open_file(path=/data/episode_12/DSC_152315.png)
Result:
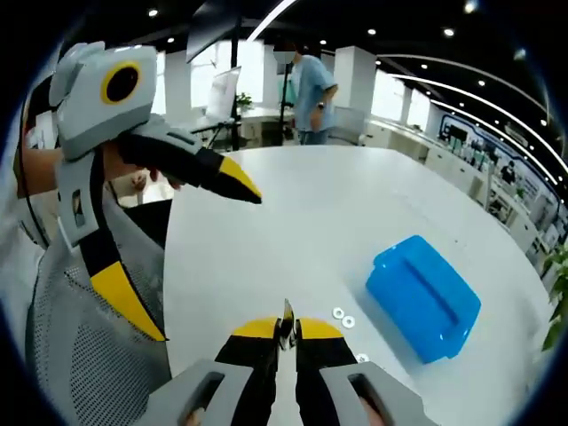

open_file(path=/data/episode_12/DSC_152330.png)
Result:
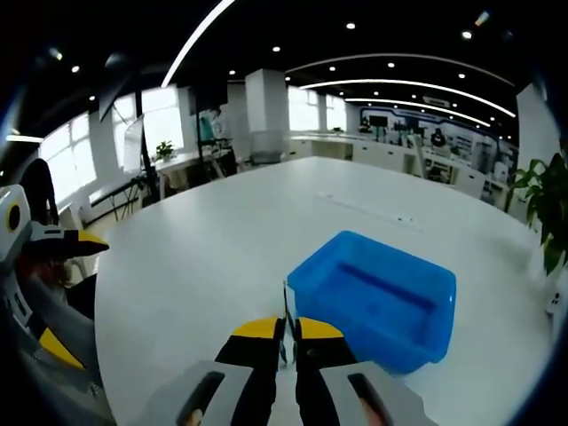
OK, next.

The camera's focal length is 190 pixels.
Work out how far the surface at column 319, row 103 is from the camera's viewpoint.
about 483.3 cm

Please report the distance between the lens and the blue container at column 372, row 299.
about 20.4 cm

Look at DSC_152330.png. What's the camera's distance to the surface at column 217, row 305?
about 21.0 cm

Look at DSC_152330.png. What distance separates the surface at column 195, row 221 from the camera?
about 41.9 cm

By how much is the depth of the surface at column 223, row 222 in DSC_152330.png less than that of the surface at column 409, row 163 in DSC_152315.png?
36.4 cm

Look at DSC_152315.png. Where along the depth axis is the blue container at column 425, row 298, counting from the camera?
about 21.4 cm

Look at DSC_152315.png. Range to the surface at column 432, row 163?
about 188.0 cm

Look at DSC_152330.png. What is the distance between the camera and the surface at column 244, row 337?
about 7.6 cm

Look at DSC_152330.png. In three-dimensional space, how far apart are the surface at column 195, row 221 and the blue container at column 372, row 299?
about 40.8 cm

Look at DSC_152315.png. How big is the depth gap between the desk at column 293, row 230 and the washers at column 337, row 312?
about 11.5 cm

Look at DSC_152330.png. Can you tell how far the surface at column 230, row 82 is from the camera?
about 339.0 cm

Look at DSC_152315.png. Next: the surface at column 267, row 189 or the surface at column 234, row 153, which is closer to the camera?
the surface at column 267, row 189

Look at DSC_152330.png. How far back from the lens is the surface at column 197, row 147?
about 149.6 cm

